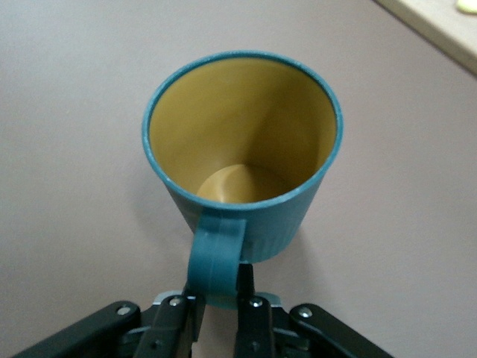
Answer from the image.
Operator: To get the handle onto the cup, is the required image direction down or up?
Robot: up
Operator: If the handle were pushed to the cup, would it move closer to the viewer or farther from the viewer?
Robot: farther
